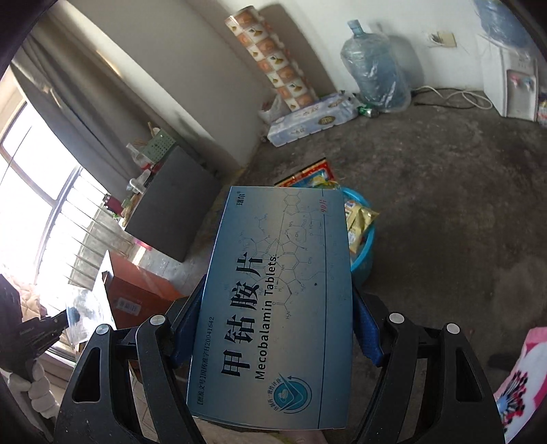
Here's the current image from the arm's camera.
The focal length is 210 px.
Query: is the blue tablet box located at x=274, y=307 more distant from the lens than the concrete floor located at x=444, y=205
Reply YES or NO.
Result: NO
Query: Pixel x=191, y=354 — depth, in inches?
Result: It's 2.9 inches away.
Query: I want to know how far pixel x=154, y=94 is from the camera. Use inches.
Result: Pixel x=154, y=94 sits about 33.7 inches away.
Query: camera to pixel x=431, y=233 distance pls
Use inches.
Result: Somewhere near 19.6 inches.
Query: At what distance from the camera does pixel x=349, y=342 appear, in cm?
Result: Its depth is about 7.6 centimeters.
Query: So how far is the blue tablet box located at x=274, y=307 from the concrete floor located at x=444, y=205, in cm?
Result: Roughly 67.3 centimeters in a straight line.
